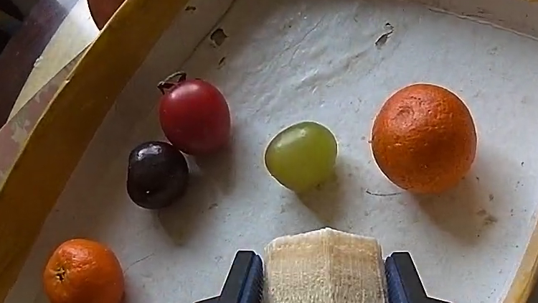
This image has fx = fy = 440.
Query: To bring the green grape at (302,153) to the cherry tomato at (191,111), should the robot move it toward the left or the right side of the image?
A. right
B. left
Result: B
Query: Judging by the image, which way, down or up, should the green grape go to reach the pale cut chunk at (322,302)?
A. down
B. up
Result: A
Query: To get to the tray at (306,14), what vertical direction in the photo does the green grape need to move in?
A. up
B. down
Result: A
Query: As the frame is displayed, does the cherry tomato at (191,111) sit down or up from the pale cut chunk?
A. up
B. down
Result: A
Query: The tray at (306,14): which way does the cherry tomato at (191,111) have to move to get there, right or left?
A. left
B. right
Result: B
